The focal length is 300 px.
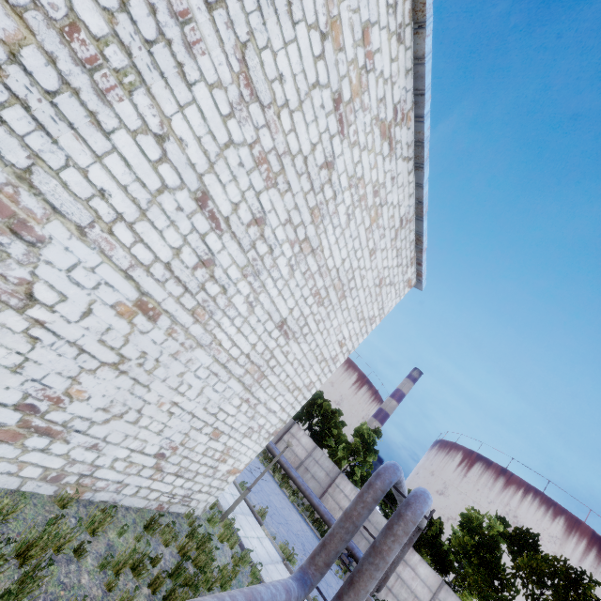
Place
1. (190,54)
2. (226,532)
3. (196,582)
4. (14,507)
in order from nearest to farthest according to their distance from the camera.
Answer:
(190,54) < (14,507) < (196,582) < (226,532)

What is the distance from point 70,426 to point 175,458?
2.84 meters

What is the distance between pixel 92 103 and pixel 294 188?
3391mm

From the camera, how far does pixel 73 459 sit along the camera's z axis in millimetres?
5438

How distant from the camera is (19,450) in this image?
4730 millimetres

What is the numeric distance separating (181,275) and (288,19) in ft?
14.1

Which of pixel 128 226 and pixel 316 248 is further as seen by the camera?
pixel 316 248

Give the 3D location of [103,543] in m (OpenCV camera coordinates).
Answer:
(-3.66, 4.51, 5.59)

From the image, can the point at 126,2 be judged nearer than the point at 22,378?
Yes

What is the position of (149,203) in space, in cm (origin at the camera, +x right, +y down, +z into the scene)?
(-220, -142, 439)

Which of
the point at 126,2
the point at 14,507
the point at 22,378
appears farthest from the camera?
the point at 14,507

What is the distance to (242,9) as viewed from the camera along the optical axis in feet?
13.4

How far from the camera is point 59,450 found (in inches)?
204

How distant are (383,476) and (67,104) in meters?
10.6

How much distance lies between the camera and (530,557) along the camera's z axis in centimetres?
1820

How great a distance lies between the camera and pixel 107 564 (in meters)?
5.16

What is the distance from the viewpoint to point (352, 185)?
708 cm

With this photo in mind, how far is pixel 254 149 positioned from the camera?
200 inches

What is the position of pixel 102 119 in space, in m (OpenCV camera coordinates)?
(-2.39, -2.19, 3.64)

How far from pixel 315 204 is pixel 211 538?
938 cm

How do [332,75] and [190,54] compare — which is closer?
[190,54]

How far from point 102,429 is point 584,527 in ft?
303

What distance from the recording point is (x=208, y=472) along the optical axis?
8.41 meters
